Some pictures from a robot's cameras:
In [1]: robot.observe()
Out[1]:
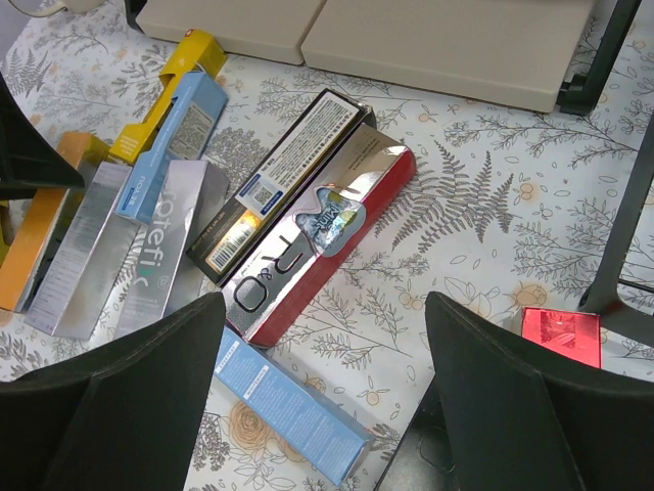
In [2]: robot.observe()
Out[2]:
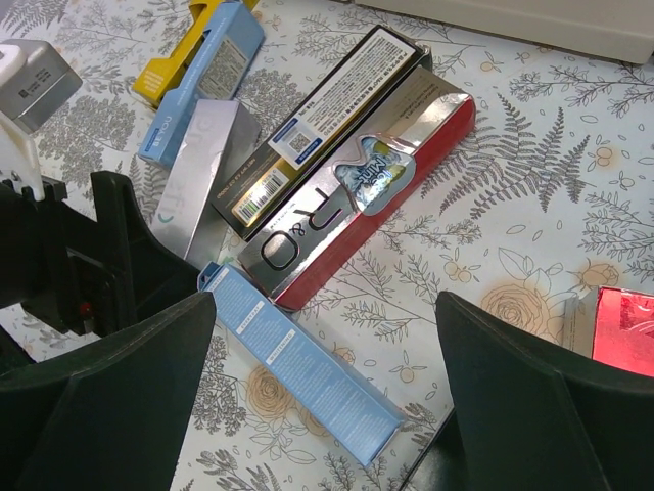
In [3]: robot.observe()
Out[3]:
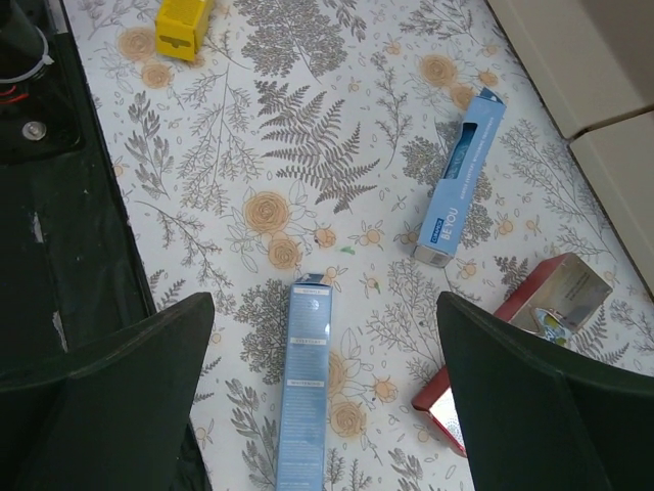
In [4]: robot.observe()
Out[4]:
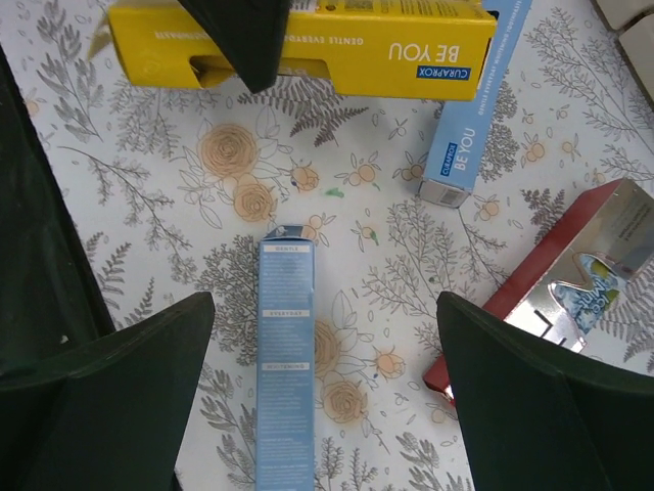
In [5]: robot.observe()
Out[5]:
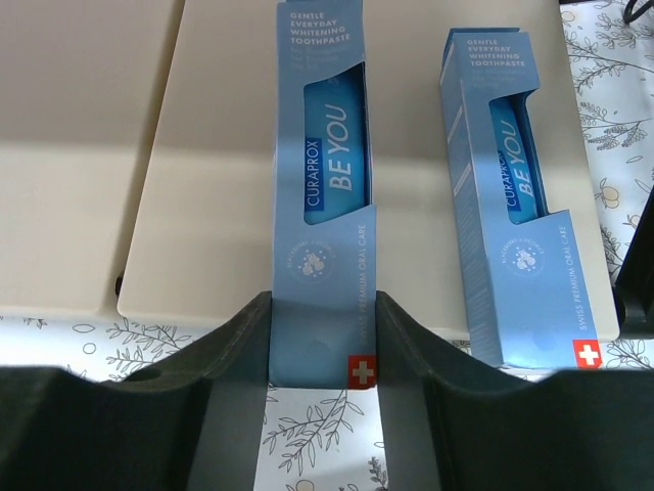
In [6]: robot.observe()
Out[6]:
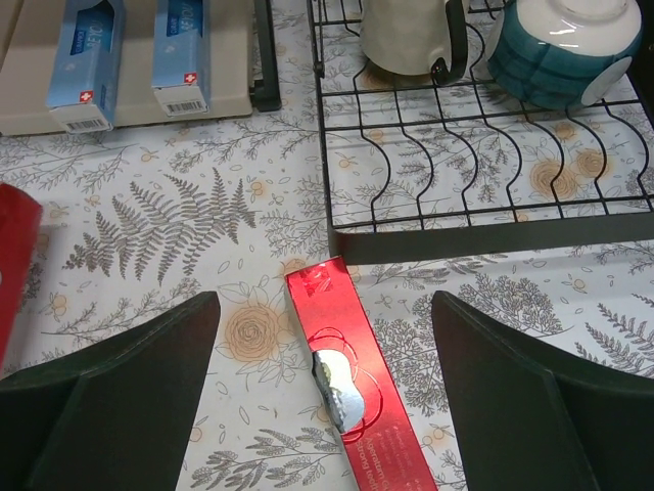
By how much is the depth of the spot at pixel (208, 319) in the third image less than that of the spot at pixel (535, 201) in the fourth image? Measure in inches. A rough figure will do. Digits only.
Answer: 6
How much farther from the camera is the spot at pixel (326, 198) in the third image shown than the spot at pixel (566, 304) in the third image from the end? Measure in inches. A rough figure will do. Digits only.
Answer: 5
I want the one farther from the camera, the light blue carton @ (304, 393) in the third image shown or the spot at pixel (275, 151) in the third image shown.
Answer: spot at pixel (275, 151) in the third image shown
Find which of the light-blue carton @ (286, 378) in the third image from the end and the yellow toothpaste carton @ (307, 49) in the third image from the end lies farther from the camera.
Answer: light-blue carton
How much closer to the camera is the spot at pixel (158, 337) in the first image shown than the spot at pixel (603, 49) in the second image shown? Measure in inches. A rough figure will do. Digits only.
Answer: 7
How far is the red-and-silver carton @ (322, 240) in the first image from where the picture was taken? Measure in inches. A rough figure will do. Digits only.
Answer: 12
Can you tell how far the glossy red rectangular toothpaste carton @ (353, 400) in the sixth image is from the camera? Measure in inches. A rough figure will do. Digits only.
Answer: 9
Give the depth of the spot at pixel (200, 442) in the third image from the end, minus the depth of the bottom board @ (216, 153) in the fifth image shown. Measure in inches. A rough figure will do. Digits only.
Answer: 2
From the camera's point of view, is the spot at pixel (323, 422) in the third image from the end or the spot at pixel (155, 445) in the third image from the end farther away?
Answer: spot at pixel (323, 422) in the third image from the end
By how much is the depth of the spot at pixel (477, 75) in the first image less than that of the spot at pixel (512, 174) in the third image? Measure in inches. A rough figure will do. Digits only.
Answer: 3
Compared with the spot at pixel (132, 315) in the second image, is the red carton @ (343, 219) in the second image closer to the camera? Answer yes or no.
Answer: No.
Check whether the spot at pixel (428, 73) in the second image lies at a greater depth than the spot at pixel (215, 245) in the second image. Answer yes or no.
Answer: No.
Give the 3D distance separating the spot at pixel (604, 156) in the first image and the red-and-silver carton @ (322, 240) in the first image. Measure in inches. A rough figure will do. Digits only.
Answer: 9
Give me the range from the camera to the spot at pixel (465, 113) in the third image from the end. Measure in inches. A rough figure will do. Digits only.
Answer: 10
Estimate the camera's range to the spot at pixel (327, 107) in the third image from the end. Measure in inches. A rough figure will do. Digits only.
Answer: 11
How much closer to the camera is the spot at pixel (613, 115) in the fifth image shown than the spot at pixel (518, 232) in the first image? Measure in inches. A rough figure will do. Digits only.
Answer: 2
